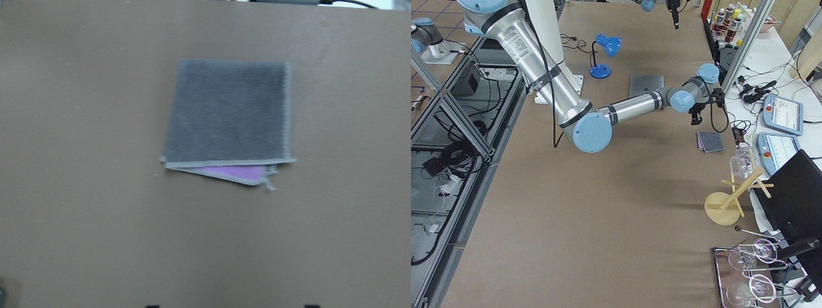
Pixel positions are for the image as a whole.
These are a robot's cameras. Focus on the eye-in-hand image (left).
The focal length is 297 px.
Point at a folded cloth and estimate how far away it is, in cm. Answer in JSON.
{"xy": [228, 119], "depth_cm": 34.3}
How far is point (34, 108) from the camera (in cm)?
37.3
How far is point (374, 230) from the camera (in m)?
0.29
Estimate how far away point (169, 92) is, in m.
0.35
